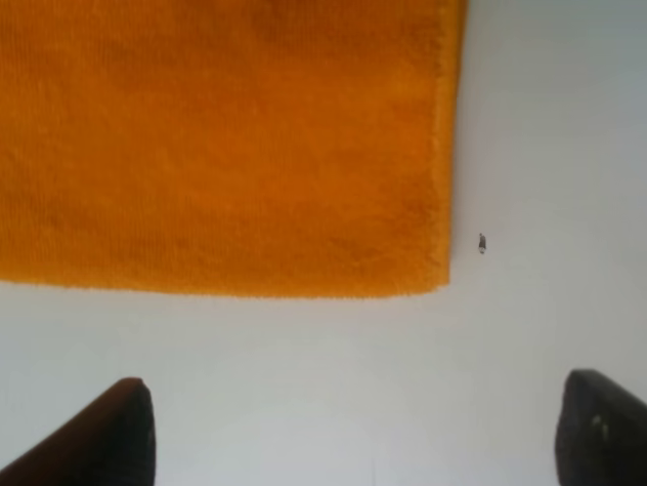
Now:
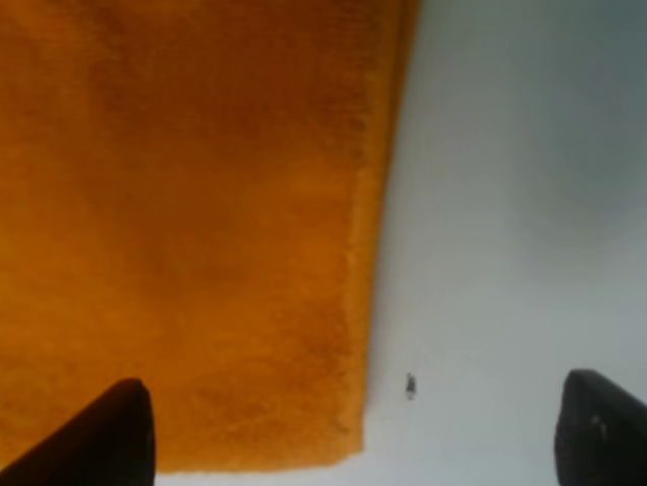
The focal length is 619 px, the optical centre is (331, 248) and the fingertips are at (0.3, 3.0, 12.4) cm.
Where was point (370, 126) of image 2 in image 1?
[444, 46]
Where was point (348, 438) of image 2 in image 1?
[439, 269]
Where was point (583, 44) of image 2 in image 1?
out of view
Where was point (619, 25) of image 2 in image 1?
out of view
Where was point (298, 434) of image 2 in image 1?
[403, 266]
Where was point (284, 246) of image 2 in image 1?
[388, 135]
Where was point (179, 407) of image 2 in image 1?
[320, 251]
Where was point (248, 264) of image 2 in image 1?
[363, 149]
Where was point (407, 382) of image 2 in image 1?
[480, 240]
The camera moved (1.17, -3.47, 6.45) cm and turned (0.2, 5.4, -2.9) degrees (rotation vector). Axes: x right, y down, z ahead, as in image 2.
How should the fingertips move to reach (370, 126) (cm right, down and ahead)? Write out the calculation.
Match in image 1: (444, 46)
Lens distortion: small
With the camera's turn undone = (444, 46) rotated by (-0.2, -5.4, 2.9) degrees = (394, 55)
Shift in y = 55 − 126 = -71 px
Pixels from centre = 55 − 248 = -193 px
Depth = (focal length × move down − pixels from centre × move ahead) ÷ shift = (619 × (-3.47) − (-193) × 6.45) ÷ (-71) = (-2147.93 − (-1244.85)) ÷ (-71) = -903.08 ÷ (-71) = 12.7 cm
Right of the camera = (x − centre x) × depth ÷ focal length = (370 − 331) × 12.7 ÷ 619 = 0.8 cm
Down from the camera = (y − centre y) × depth ÷ focal length = (126 − 248) × 12.7 ÷ 619 = -2.5 cm
From the fingertips = (right, down, depth) − fingertips = (0.8, -2.5, 12.7) − (0.3, 3.0, 12.4) = (0.5, -5.5, 0.3) cm
Between the fingers? no
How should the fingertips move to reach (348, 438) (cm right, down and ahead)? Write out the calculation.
Match in image 1: (439, 269)
Lens distortion: small
With the camera's turn undone = (439, 269) rotated by (-0.2, -5.4, 2.9) degrees = (378, 275)
Shift in y = 275 − 438 = -163 px
Pixels from centre = 275 − 248 = 27 px
Depth = (focal length × move down − pixels from centre × move ahead) ÷ shift = (619 × (-3.47) − 27 × 6.45) ÷ (-163) = (-2147.93 − 174.15) ÷ (-163) = -2322.08 ÷ (-163) = 14.2 cm
Right of the camera = (x − centre x) × depth ÷ focal length = (348 − 331) × 14.2 ÷ 619 = 0.4 cm
Down from the camera = (y − centre y) × depth ÷ focal length = (438 − 248) × 14.2 ÷ 619 = 4.4 cm
From the fingertips = (right, down, depth) − fingertips = (0.4, 4.4, 14.2) − (0.3, 3.0, 12.4) = (0.1, 1.4, 1.8) cm
Between the fingers? no
